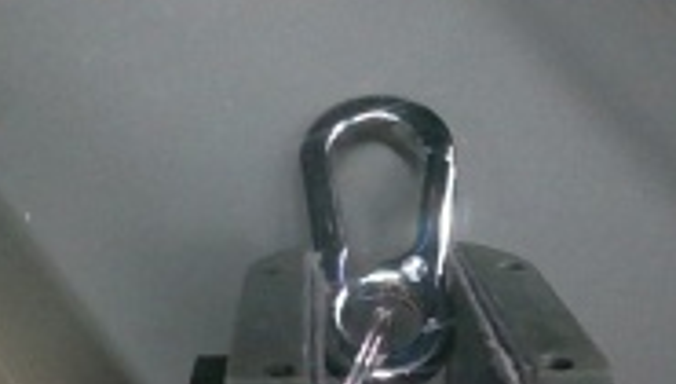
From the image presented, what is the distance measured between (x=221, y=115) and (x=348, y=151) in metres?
0.02

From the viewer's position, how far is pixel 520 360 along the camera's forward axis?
0.255ft

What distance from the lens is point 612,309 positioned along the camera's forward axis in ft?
0.44

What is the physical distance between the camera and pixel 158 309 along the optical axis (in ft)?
0.42

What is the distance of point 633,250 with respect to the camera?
13.3 cm

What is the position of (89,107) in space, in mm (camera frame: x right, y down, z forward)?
(-40, -13, 128)

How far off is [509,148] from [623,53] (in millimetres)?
24

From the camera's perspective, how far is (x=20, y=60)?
0.13m

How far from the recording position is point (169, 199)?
5.07 inches

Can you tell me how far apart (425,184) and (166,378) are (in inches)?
2.10

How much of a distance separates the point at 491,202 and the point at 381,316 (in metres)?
0.04

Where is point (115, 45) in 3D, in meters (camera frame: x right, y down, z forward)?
(-0.036, -0.023, 0.129)

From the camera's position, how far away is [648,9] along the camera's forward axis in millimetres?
135

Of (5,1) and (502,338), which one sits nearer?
(502,338)

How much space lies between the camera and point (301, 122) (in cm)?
13.1

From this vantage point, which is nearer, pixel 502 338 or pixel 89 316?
pixel 502 338

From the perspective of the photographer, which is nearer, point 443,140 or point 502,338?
point 502,338

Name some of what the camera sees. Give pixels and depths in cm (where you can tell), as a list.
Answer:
- key ring [356, 374]
- silver carabiner [374, 188]: 11.3 cm
